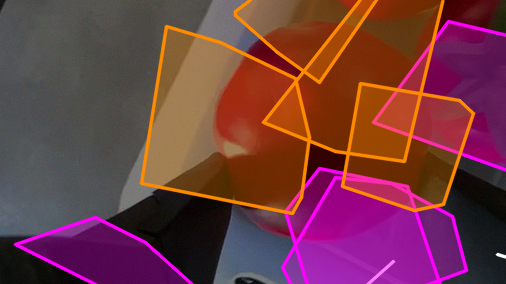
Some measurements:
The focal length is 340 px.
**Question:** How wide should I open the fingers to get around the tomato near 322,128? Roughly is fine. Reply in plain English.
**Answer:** Side to side, the width of the tomato near 322,128 is about 6 cm.

